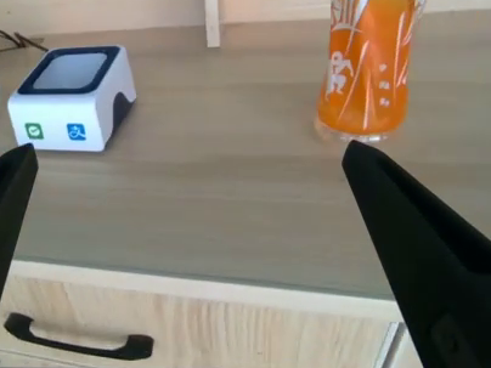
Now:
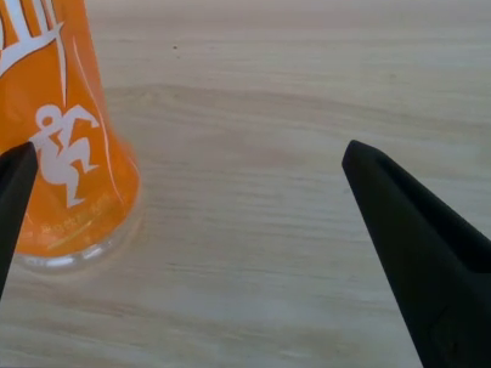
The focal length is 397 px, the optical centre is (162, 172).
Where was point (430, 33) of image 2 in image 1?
out of view
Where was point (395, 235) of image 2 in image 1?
on the gripper
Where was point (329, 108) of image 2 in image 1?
[460, 85]
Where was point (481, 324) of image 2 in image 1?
on the gripper
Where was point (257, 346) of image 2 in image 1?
[473, 170]
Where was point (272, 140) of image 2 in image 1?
[434, 99]
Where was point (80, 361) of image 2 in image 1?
hidden
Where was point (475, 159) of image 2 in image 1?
out of view
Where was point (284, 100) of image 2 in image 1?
[430, 82]
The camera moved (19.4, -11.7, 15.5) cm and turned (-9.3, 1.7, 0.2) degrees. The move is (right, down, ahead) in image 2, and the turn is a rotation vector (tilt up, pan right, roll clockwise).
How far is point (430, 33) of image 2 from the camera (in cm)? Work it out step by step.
Match in image 1: out of view, so can't triangulate
Depth by eye ≈ 27.6 cm
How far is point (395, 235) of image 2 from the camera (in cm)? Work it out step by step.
Match in image 1: it moves with the camera, so can't triangulate
Depth by eye ≈ 9.2 cm
